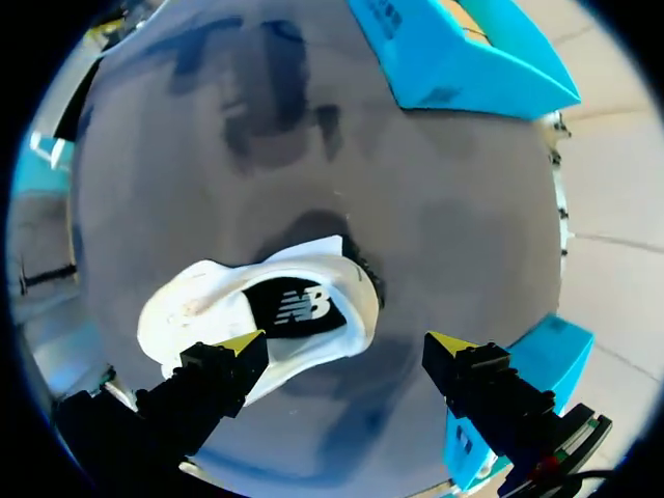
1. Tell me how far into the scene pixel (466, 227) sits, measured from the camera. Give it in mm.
Pixel (466, 227) sits about 250 millimeters away.
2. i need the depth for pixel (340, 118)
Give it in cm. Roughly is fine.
About 21 centimeters.
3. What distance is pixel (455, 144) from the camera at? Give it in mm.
233 millimeters or so.
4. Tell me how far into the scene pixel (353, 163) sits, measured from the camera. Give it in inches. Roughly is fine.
Roughly 9 inches from the viewpoint.
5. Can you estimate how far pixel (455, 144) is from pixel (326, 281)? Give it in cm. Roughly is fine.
That's roughly 24 centimeters.
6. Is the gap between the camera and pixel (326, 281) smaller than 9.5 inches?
Yes
